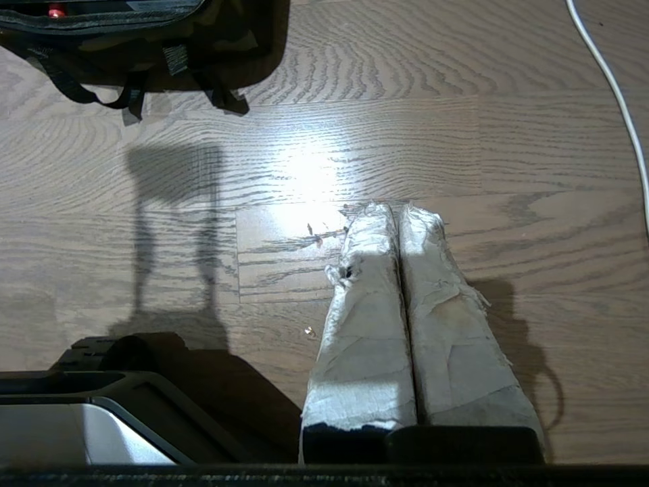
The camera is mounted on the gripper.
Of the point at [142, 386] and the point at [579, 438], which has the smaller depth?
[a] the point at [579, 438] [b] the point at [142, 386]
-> b
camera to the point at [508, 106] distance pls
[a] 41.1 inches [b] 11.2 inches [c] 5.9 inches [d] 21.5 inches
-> d
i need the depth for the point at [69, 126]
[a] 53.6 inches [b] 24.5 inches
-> b
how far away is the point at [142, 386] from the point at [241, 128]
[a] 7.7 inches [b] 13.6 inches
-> b
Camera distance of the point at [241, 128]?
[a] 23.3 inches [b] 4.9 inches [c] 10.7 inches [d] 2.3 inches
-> a
